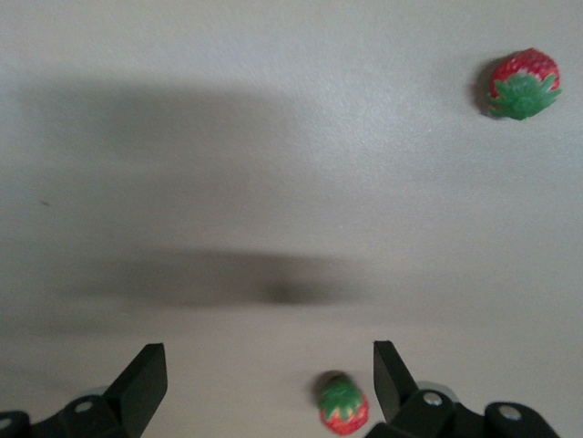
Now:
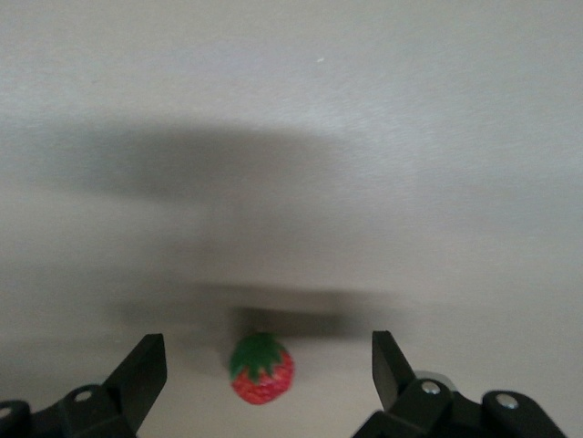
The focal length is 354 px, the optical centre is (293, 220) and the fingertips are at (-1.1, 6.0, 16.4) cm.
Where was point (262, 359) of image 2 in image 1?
[350, 403]
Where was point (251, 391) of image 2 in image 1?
[341, 427]
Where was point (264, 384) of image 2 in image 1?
[351, 422]
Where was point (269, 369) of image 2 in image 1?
[355, 410]
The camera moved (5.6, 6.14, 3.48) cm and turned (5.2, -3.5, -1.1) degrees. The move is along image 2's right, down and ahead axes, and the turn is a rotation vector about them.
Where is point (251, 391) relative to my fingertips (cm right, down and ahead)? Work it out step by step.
Same point in image 1: (341, 427)
Lens distortion: small
Corrected for the turn = (341, 427) rotated by (-5.2, 3.5, 1.1) degrees = (362, 476)
Parallax in x = 362 - 251 = 111 px
Pixels from centre = 362 - 293 = 69 px
Depth = (focal length × move right - pixels from centre × move ahead) / parallax = (354 × 5.6 - 69 × 3.48) / 111 = (1982.4 - 240.12) / 111 = 1742.28 / 111 = 15.7 cm
Right of the camera = (x - centre x) × depth / focal length = (251 - 293) × 15.7 / 354 = -1.9 cm
Down from the camera = (y - centre y) × depth / focal length = (391 - 220) × 15.7 / 354 = 7.6 cm
Offset = (right, down, depth) - fingertips = (-1.9, 7.6, 15.7) - (-1.1, 6.0, 16.4) = (-0.8, 1.6, -0.7) cm
Between the fingers? maybe
